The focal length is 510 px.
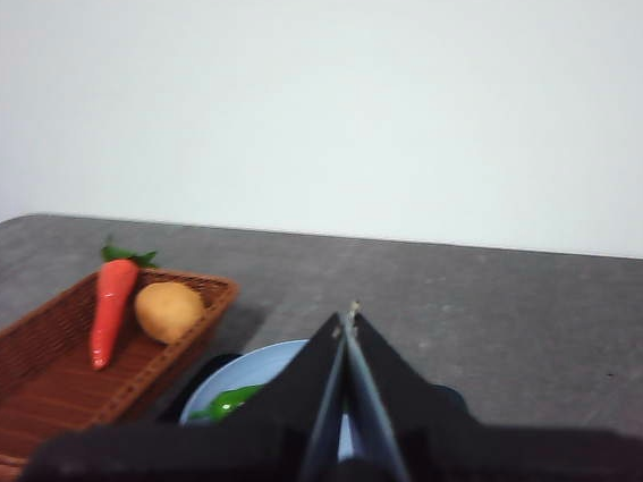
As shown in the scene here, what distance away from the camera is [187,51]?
0.79 m

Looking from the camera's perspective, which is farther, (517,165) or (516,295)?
(517,165)

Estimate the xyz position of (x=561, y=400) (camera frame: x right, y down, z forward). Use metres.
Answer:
(0.222, 0.148, 0.470)

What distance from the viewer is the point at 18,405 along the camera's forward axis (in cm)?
50.7

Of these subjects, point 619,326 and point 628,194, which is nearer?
point 619,326

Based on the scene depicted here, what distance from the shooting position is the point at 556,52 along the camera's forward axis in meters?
0.63

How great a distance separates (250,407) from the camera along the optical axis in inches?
3.36

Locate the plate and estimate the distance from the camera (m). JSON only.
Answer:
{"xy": [253, 374], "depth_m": 0.502}

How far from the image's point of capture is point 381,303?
0.65 m

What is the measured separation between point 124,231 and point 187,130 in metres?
0.22

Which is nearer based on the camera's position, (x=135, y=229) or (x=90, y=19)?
(x=90, y=19)

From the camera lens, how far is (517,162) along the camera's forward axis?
70.4cm

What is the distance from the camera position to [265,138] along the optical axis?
812 millimetres

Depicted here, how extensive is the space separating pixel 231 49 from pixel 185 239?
31.9cm

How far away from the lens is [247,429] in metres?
0.06

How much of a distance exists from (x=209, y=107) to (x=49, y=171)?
0.38m

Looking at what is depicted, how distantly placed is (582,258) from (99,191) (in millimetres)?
828

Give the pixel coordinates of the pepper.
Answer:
[231, 403]

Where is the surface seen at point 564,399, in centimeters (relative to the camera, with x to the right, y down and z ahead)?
(22.5, 14.7, 47.1)
